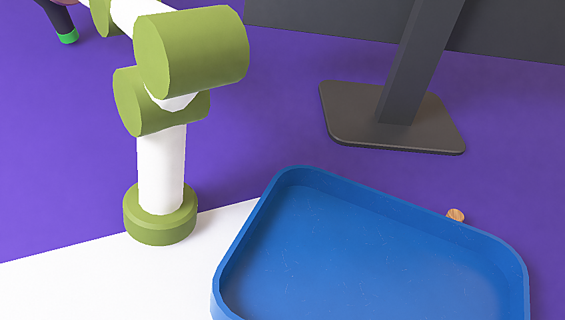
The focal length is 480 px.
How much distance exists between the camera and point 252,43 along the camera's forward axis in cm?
89.1

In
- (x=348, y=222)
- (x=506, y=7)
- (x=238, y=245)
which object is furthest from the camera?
(x=506, y=7)

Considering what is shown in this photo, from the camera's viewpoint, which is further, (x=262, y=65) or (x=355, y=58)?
(x=355, y=58)

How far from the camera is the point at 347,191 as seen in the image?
0.60 metres

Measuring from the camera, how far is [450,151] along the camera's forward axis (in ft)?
2.37

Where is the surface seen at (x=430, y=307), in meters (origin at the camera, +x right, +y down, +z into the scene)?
(0.158, 0.157, 0.511)

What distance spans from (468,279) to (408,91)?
0.947ft

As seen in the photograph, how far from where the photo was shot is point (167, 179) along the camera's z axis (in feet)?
1.55

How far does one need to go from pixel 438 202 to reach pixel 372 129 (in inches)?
5.96

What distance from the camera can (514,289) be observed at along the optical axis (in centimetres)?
53.4

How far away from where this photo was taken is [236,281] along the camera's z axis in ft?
1.62

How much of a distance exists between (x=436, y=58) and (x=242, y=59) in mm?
410

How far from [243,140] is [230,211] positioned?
0.453ft

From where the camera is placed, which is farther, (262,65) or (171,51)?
(262,65)

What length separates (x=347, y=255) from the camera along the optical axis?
1.790ft

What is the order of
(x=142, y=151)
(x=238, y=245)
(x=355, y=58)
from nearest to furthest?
(x=142, y=151) < (x=238, y=245) < (x=355, y=58)

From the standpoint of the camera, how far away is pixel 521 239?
619 millimetres

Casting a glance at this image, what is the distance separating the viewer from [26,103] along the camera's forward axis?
0.65 meters

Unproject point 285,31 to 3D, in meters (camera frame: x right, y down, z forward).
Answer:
(0.006, -0.254, 0.951)

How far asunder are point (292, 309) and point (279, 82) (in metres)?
0.43

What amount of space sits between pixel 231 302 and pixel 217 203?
13.8 cm

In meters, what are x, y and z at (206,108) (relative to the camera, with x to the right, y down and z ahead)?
(-0.069, -0.047, 0.432)
